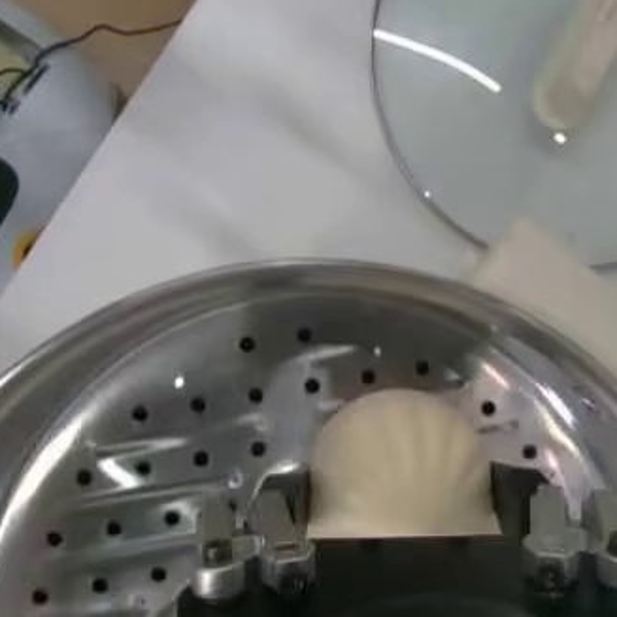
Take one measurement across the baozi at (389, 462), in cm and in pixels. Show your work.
Physical size ≈ 6.6 cm
Edges: (312, 464), (490, 461)
Apparent size = √((490 − 312)² + (464 − 461)²) = 178 px
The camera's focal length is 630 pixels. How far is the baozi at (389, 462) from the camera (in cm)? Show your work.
Distance = focal length × physical size ÷ apparent size = 630 × 6.6 ÷ 178 = 23.4 cm
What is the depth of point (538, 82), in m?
0.407
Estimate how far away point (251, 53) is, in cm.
40.6
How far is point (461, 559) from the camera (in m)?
0.156
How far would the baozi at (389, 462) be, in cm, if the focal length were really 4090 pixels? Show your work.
Distance = focal length × physical size ÷ apparent size = 4090 × 6.6 ÷ 178 = 151.7 cm
